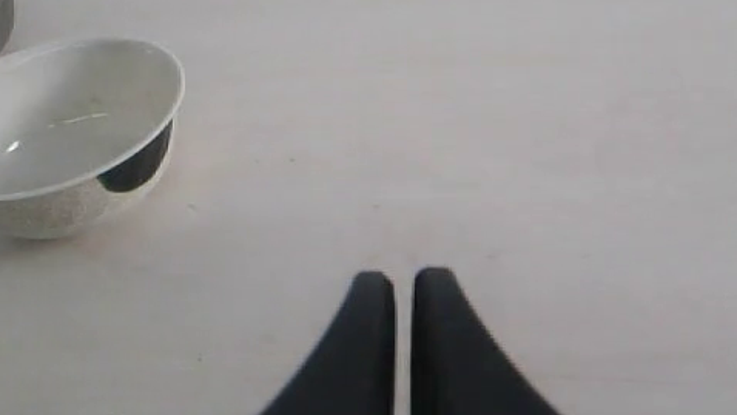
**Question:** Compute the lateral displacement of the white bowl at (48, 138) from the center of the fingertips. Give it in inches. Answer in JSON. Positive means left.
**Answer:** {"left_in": 7.4}

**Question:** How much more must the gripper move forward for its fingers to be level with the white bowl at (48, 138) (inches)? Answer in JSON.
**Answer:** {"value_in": 11.1}

